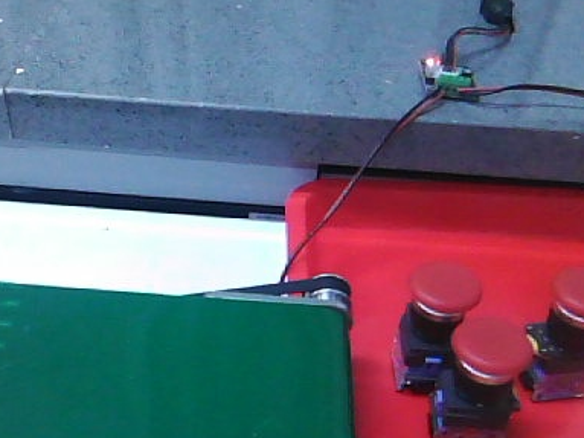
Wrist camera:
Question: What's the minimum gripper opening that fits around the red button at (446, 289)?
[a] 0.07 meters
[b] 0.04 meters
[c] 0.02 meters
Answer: [b]

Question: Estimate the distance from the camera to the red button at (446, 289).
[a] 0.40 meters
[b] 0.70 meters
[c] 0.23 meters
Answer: [a]

